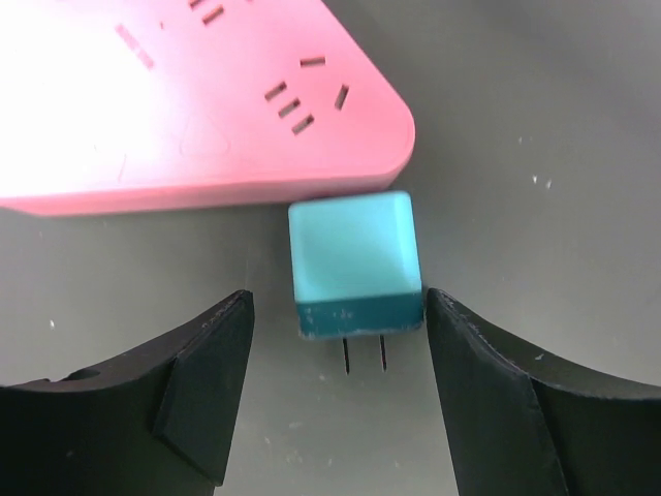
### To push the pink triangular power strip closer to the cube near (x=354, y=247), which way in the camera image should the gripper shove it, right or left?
right

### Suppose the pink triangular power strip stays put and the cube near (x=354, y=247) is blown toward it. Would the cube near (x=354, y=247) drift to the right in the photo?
no

